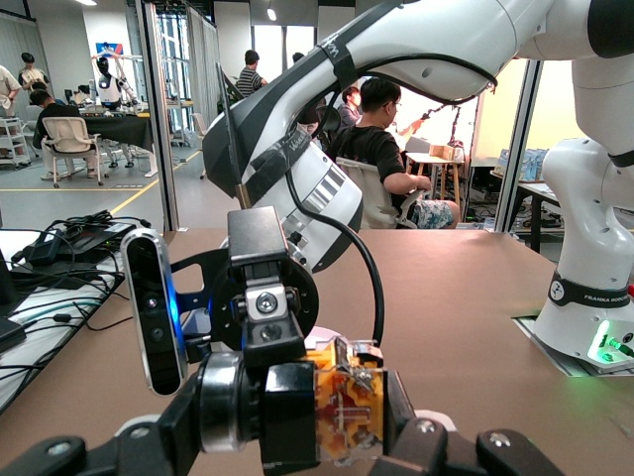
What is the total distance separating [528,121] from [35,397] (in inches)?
58.49

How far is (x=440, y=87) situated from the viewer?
40.6 cm

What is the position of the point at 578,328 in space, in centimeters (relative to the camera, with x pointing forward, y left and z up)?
(70.1, -47.5, -15.9)

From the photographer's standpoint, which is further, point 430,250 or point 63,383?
point 430,250

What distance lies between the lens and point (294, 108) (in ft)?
1.264

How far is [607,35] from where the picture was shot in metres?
0.387

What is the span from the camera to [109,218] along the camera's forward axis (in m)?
1.282

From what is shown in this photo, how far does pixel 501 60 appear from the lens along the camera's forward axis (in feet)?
1.314

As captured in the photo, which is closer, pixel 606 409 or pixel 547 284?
pixel 606 409

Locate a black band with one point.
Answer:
(586,294)

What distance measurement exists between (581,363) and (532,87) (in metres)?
0.916

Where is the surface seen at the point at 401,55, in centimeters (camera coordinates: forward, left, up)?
(38.3, -8.2, 18.8)

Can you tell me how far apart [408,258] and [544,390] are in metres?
0.576

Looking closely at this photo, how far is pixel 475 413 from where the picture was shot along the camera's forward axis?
599 mm

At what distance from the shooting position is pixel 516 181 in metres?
1.359

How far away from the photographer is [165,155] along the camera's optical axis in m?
1.244

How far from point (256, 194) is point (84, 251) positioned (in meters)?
0.905

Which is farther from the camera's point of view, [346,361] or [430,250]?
[430,250]
